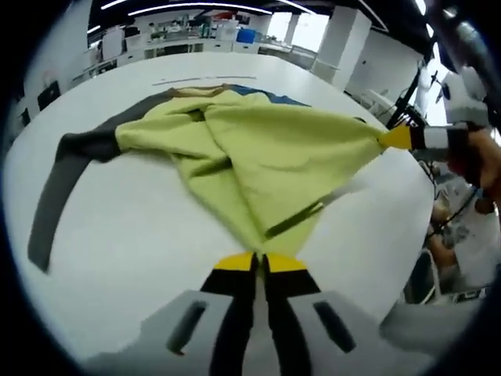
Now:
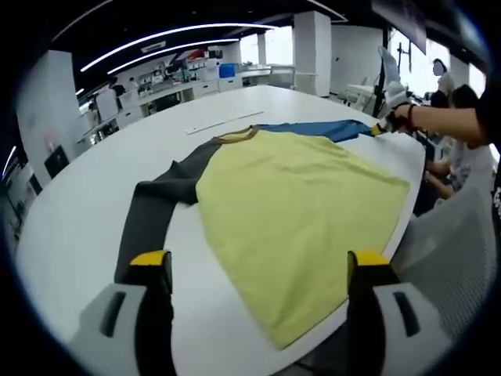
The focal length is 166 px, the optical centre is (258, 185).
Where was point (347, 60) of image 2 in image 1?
[374, 67]
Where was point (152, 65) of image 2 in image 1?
[175, 15]
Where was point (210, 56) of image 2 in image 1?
[235, 19]
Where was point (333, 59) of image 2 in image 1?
[359, 61]
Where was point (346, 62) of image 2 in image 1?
[372, 68]
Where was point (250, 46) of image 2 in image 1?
[281, 23]
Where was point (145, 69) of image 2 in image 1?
[168, 18]
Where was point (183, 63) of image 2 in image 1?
[207, 19]
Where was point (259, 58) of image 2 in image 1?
[286, 36]
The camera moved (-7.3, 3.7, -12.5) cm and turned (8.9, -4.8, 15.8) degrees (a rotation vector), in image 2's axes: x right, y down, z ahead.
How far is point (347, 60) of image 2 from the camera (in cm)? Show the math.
Match in image 1: (374, 67)
Lens distortion: too large to triangulate
Estimated depth ≈ 321.0 cm
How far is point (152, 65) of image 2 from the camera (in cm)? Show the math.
Match in image 1: (175, 15)
Lens distortion: too large to triangulate
Estimated depth ≈ 387.8 cm
